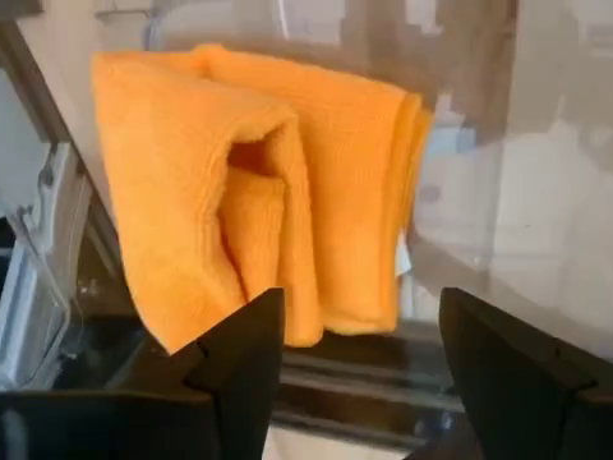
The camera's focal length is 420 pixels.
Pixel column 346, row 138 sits 0.129 meters from the camera.
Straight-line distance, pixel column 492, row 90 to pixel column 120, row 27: 0.137 meters.
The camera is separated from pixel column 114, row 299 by 0.258 meters.
